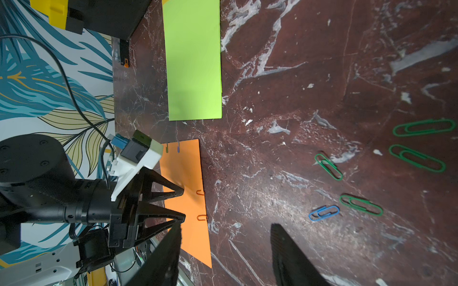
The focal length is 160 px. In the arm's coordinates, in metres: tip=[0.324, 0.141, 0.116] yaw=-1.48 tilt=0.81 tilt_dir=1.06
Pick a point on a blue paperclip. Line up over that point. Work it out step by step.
Blue paperclip: pixel (315, 213)
Spot straight below the gripper: (290, 187)
Offset right in the picture ≈ 0.025 m
Offset up in the picture ≈ -0.019 m
Picture right, in the arm's axes = (cos(yaw), sin(yaw)) = (cos(-1.48), sin(-1.48)) = (0.091, -0.996)
Picture up, in the arm's axes = (-sin(yaw), cos(yaw)) = (0.996, 0.091)
Move = offset right × picture right + offset up × picture up = 0.025 × (0.091, -0.996) + (-0.019) × (0.996, 0.091) = (-0.017, -0.027) m
New position = tip + move = (0.324, 0.141) + (-0.017, -0.027) = (0.307, 0.114) m
Length of the move = √((-0.017)² + (-0.027)²) = 0.032 m
Lined up already (within 0.02 m)? 0.032 ≥ 0.02, so no
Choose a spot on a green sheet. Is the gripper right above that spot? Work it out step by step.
Green sheet: pixel (191, 17)
Spot straight below the gripper: (290, 187)
Offset right in the picture ≈ -0.160 m
Offset up in the picture ≈ 0.234 m
Picture right, in the arm's axes = (cos(yaw), sin(yaw)) = (cos(-1.48), sin(-1.48)) = (0.091, -0.996)
Picture up, in the arm's axes = (-sin(yaw), cos(yaw)) = (0.996, 0.091)
Move = offset right × picture right + offset up × picture up = -0.160 × (0.091, -0.996) + 0.234 × (0.996, 0.091) = (0.219, 0.181) m
New position = tip + move = (0.324, 0.141) + (0.219, 0.181) = (0.543, 0.322) m
Length of the move = √(0.219² + 0.181²) = 0.284 m
Lined up (within 0.02 m)? 0.284 ≥ 0.02, so no
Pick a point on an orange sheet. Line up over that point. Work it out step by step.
Orange sheet: pixel (180, 165)
Spot straight below the gripper: (290, 187)
Offset right in the picture ≈ -0.217 m
Offset up in the picture ≈ -0.004 m
Picture right, in the arm's axes = (cos(yaw), sin(yaw)) = (cos(-1.48), sin(-1.48)) = (0.091, -0.996)
Picture up, in the arm's axes = (-sin(yaw), cos(yaw)) = (0.996, 0.091)
Move = offset right × picture right + offset up × picture up = -0.217 × (0.091, -0.996) + (-0.004) × (0.996, 0.091) = (-0.024, 0.216) m
New position = tip + move = (0.324, 0.141) + (-0.024, 0.216) = (0.300, 0.357) m
Length of the move = √((-0.024)² + 0.216²) = 0.217 m
Lined up already (within 0.02 m)? 0.217 ≥ 0.02, so no
